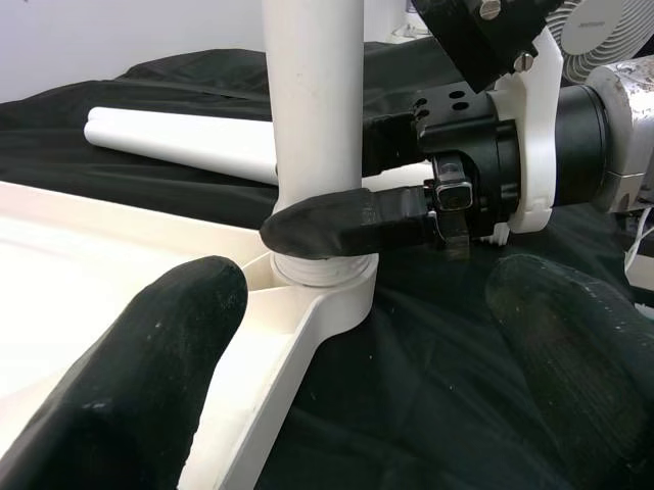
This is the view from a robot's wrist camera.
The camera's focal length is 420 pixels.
So which is further, the spot at pixel (326, 108) or the spot at pixel (369, 396)? Answer in a sentence. The spot at pixel (369, 396) is more distant.
the depth at the spot at pixel (357, 252), in centimetres? Tell me briefly. Depth: 15.4 cm.
Checking: how far is the spot at pixel (349, 382) from my camera right now, in centimetres? Answer in a sentence. It's about 20.1 cm away.
How far from the camera would you say the spot at pixel (329, 211) is, in centimetres? Answer in a sentence. That's 15.0 cm.
I want to know how far the spot at pixel (349, 392) is from the camera. Give it in centimetres. Tell me briefly. Around 19.8 cm.
Guess how far the spot at pixel (398, 455) is from the lens. Give it in centimetres. Answer in a sentence. That's 17.7 cm.
